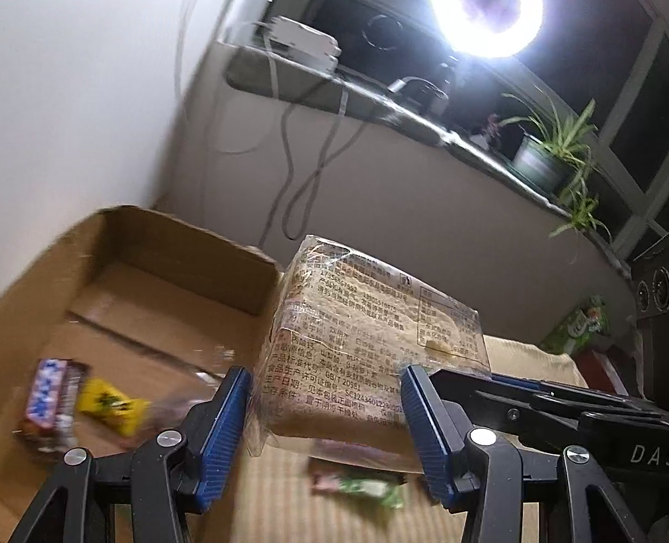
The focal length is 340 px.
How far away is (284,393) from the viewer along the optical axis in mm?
102

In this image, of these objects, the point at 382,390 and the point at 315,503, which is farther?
the point at 315,503

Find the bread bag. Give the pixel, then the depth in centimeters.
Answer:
[368, 354], 12.6 centimeters

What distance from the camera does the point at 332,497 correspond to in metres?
0.201

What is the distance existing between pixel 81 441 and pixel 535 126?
98.5 centimetres

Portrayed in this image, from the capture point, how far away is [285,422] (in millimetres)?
100

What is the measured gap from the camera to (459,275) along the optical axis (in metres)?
0.789

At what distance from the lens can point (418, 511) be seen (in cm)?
21.4

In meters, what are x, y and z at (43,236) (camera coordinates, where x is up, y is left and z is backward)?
(0.038, 0.282, -0.235)

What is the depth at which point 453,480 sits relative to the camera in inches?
2.61

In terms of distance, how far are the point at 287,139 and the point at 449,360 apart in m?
0.546

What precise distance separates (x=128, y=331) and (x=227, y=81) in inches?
18.93

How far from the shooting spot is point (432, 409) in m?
0.090

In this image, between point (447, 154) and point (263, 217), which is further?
point (263, 217)

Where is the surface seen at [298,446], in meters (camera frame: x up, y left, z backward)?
(-0.061, 0.012, -0.106)

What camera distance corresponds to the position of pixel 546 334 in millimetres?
964

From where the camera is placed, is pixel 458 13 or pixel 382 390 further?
pixel 458 13

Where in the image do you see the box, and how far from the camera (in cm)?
[127, 305], 24.2 cm

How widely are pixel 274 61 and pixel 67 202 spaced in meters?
0.416
